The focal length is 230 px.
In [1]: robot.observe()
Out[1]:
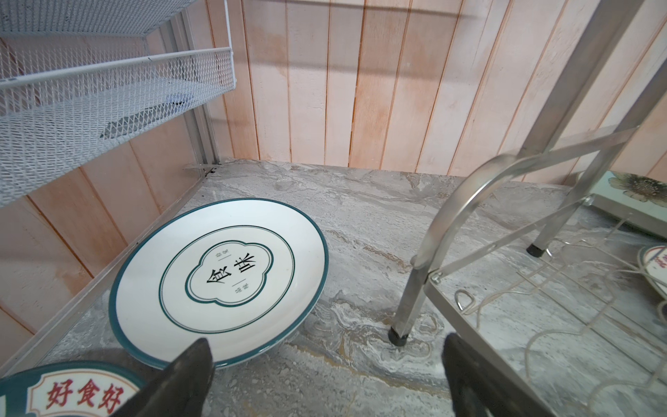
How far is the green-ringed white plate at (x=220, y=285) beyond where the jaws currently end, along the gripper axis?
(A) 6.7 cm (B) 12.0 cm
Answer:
(B)
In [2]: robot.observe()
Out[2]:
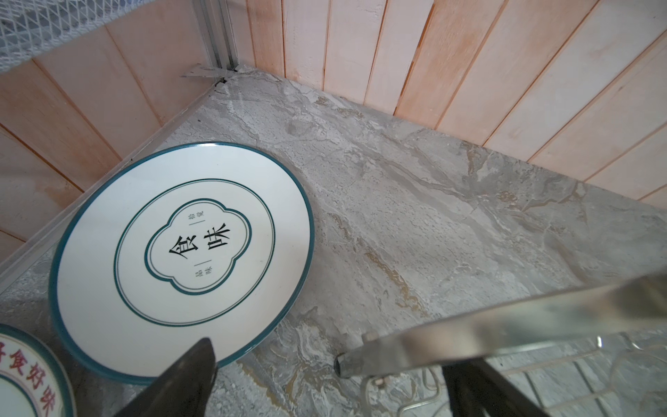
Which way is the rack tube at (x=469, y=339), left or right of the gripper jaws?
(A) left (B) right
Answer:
(B)
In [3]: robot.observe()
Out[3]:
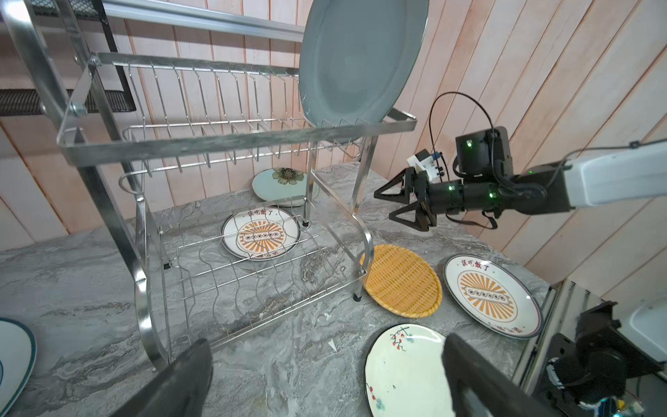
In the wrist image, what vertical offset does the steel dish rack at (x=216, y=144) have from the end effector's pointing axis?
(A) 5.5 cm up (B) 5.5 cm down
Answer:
(A)
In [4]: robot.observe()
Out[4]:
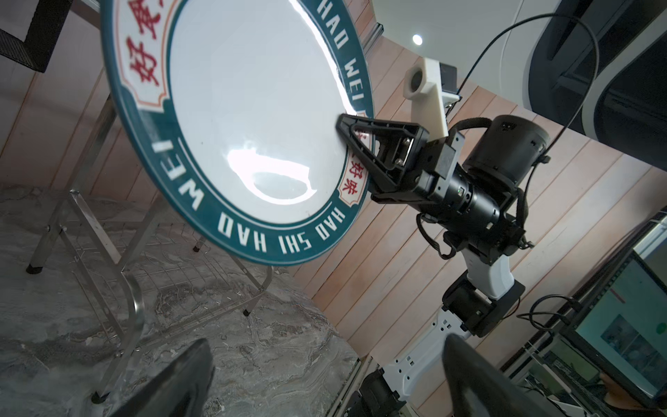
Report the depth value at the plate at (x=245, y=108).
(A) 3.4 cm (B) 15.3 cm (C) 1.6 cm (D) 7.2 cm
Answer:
(B)
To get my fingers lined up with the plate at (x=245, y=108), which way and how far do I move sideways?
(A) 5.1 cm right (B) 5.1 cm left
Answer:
(B)
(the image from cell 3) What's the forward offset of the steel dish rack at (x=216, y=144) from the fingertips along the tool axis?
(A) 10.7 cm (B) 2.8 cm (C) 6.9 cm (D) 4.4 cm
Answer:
(A)
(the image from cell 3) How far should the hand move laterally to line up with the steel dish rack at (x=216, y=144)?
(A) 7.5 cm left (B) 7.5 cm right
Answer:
(A)
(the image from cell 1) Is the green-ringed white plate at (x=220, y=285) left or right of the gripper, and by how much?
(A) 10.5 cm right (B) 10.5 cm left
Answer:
(B)
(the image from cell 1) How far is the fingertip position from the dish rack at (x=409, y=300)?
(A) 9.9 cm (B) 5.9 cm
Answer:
(A)
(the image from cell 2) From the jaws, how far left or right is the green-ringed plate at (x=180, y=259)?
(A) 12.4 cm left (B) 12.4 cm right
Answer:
(A)
